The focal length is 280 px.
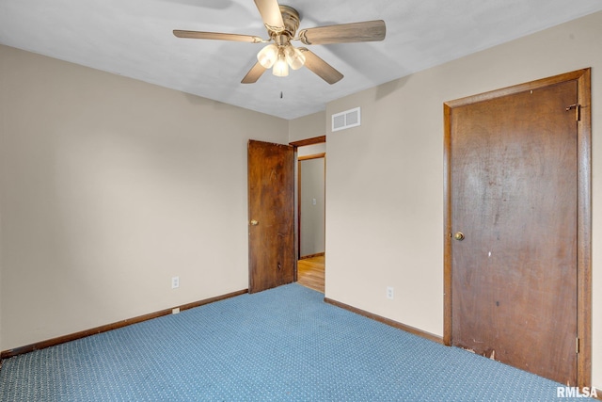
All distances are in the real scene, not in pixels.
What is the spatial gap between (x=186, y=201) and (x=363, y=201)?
197cm

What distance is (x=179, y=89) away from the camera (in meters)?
3.07

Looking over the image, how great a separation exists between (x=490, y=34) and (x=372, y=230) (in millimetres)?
1863

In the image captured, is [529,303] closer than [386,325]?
Yes

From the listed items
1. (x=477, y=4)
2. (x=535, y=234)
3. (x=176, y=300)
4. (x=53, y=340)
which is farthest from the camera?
(x=176, y=300)

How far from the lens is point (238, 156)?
3.63 meters

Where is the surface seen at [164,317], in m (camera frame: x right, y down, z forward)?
(-1.45, 1.23, 2.96)

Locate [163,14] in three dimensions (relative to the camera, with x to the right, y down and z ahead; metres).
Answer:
(-0.87, -1.18, 1.77)

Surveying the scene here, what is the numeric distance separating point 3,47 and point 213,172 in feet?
6.37

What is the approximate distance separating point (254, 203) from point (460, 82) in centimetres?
262

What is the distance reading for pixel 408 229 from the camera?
2.64m

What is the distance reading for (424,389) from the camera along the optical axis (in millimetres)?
1854

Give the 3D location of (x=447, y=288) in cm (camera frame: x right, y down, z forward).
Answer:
(125, 75, 240)

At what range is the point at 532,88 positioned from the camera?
6.53 ft

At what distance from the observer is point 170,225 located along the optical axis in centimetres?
305

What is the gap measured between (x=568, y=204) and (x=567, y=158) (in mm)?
307

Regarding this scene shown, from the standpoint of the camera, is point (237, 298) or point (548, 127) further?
point (237, 298)

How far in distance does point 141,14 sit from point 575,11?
2.73 m

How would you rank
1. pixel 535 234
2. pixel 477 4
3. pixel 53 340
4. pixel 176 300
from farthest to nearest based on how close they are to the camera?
pixel 176 300 > pixel 53 340 > pixel 535 234 > pixel 477 4

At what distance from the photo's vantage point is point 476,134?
7.40 ft

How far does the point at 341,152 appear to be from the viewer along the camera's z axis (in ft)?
10.6

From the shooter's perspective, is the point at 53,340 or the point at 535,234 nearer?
the point at 535,234

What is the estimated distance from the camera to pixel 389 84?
2783 mm
